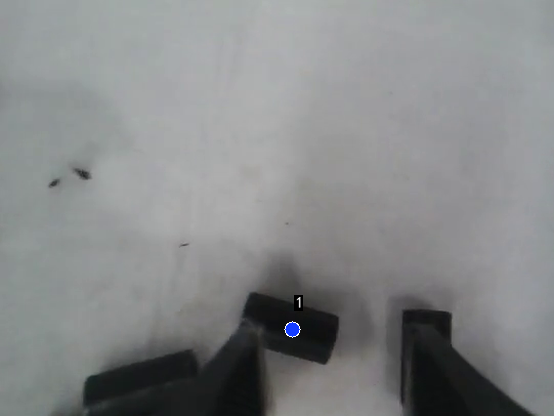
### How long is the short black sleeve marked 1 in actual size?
Measured along its longest side, the short black sleeve marked 1 is about 33 millimetres.

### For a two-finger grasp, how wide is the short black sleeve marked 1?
Side to side, the width of the short black sleeve marked 1 is about 18 millimetres.

